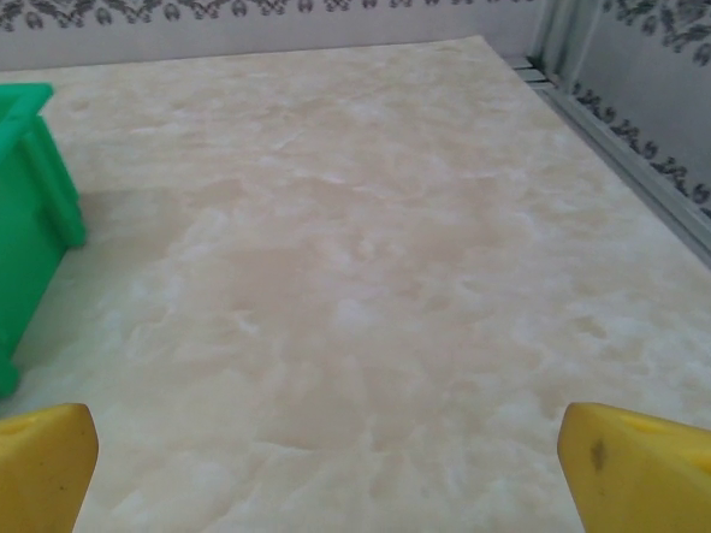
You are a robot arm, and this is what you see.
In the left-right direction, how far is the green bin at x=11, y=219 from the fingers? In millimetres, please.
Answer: 134 millimetres to the left
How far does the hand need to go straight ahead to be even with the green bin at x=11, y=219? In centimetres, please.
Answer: 12 centimetres
